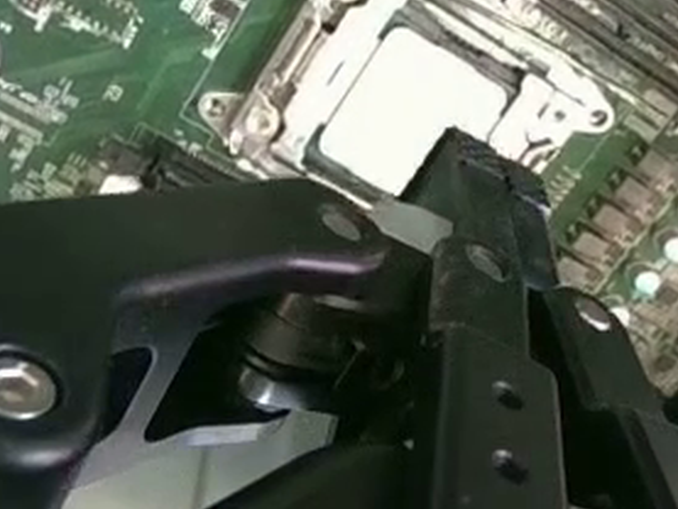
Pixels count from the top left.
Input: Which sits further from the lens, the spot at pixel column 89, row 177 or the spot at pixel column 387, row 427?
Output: spot at pixel column 89, row 177
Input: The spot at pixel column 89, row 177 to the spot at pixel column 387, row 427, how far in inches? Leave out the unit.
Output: 8.0
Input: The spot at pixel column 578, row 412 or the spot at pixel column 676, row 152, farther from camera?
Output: spot at pixel column 676, row 152
